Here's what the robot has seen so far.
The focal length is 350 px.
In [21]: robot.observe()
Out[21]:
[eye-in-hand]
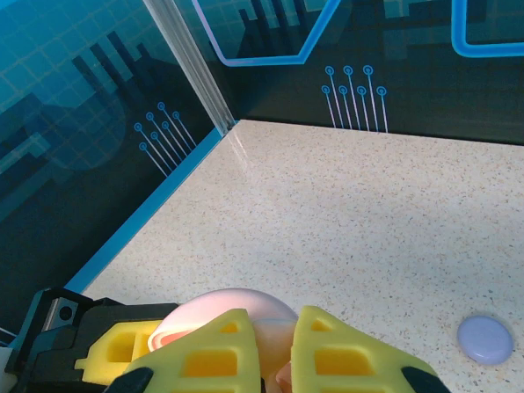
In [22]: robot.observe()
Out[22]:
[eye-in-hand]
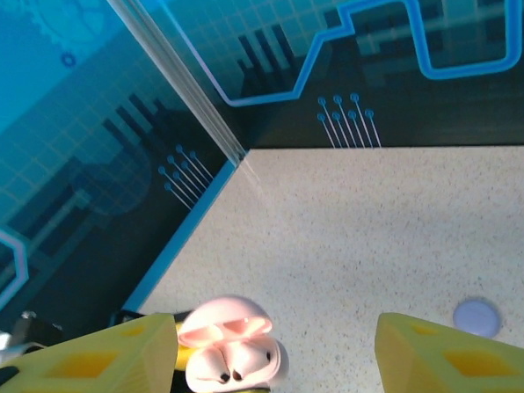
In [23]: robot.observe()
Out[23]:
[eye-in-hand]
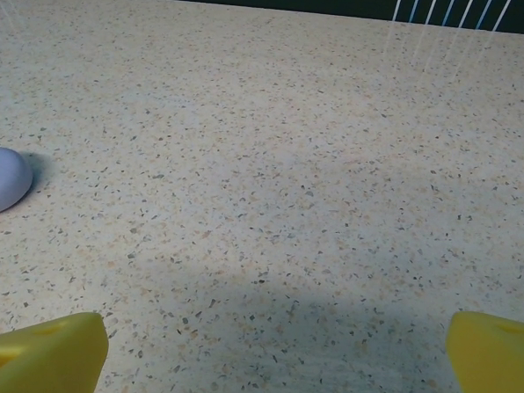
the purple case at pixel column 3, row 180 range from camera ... 20.6 cm
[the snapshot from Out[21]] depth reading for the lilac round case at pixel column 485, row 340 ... 33.9 cm
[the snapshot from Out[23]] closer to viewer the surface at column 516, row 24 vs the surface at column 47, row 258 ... the surface at column 47, row 258
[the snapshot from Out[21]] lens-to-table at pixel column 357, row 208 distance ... 54.0 cm
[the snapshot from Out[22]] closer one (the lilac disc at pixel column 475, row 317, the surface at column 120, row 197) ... the lilac disc at pixel column 475, row 317
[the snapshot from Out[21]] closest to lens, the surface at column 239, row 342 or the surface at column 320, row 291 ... the surface at column 239, row 342
